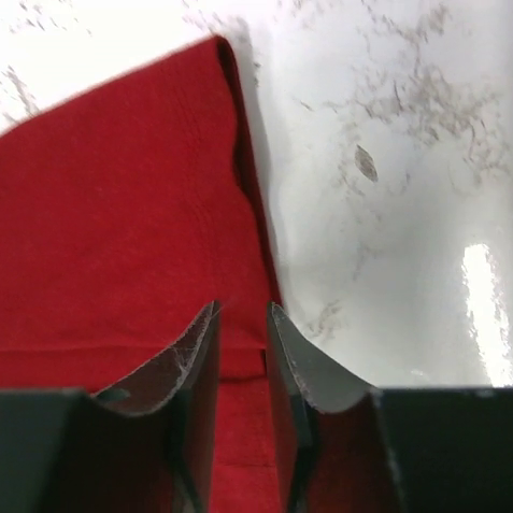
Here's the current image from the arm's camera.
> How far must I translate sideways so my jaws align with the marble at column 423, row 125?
62 millimetres to the right.
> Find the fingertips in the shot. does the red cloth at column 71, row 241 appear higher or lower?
Higher.
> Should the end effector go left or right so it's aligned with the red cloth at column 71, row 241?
Left.
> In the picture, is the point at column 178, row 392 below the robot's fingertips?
Yes.
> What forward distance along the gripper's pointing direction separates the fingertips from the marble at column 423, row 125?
46 millimetres.
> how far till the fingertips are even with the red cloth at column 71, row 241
58 millimetres.
